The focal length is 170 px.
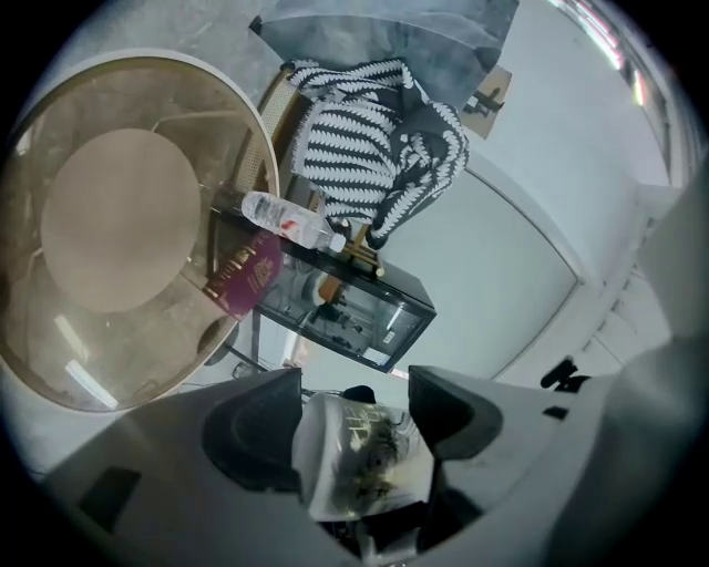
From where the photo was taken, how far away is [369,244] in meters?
0.67

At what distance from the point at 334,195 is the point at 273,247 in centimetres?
28.1

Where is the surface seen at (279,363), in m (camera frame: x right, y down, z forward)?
(-0.825, 0.858, 1.617)

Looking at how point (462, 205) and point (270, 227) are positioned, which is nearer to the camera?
point (270, 227)

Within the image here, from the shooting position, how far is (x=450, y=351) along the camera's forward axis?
1.39 metres

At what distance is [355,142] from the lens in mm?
470

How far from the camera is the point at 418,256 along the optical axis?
3.680 ft

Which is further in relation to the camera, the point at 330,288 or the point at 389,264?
the point at 389,264

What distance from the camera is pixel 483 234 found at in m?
0.97

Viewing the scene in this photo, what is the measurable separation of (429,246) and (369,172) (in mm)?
747

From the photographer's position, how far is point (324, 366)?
1.81 m

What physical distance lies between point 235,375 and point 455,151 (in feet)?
7.77

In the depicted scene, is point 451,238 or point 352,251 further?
point 451,238

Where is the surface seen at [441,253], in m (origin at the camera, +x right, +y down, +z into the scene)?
(0.596, -0.222, 1.080)

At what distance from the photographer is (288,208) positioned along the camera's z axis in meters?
0.30

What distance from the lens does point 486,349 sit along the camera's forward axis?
1312mm

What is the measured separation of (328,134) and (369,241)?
42.7 centimetres

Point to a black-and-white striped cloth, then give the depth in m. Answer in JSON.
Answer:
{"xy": [365, 145], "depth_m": 0.477}
